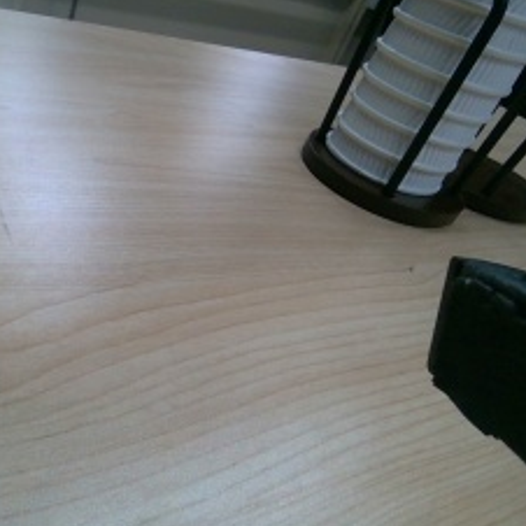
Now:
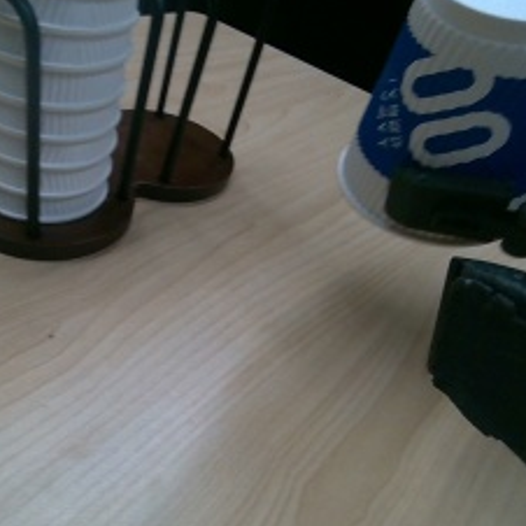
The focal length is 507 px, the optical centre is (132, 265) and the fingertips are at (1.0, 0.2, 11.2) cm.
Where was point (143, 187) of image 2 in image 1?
[467, 195]
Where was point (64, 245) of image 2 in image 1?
[412, 210]
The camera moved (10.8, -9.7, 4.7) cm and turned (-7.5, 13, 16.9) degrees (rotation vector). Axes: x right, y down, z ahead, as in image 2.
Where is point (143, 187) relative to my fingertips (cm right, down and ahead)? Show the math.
Same point in image 1: (467, 195)
Lens distortion: small
Corrected for the turn = (467, 195) rotated by (7.5, -13, -16.9) degrees = (291, 65)
Disparity in x = 291 − 143 = 148 px
Pixels from centre = 291 − 132 = 159 px
Depth = (focal length × move right − pixels from centre × move ahead) / disparity = (507 × 10.8 − 159 × 4.7) / 148 = (5475.6 − 747.3) / 148 = 4728.3 / 148 = 31.9 cm
Right of the camera = (x − centre x) × depth / focal length = (143 − 132) × 31.9 / 507 = 0.7 cm
Down from the camera = (y − centre y) × depth / focal length = (187 − 265) × 31.9 / 507 = -4.9 cm
Offset = (right, down, depth) − fingertips = (0.7, -4.9, 31.9) − (1.0, 0.2, 11.2) = (-0.3, -5.1, 20.7) cm
Is that point where the fingertips would close? no
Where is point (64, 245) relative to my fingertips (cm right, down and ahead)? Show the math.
Same point in image 1: (412, 210)
Lens distortion: small
Corrected for the turn = (412, 210) rotated by (7.5, -13, -16.9) degrees = (249, 91)
Disparity in x = 249 − 64 = 185 px
Pixels from centre = 249 − 132 = 117 px
Depth = (focal length × move right − pixels from centre × move ahead) / disparity = (507 × 10.8 − 117 × 4.7) / 185 = (5475.6 − 549.9) / 185 = 4925.7 / 185 = 26.6 cm
Right of the camera = (x − centre x) × depth / focal length = (64 − 132) × 26.6 / 507 = -3.6 cm
Down from the camera = (y − centre y) × depth / focal length = (245 − 265) × 26.6 / 507 = -1.0 cm
Offset = (right, down, depth) − fingertips = (-3.6, -1.0, 26.6) − (1.0, 0.2, 11.2) = (-4.6, -1.2, 15.4) cm
Is that point where the fingertips would close? no
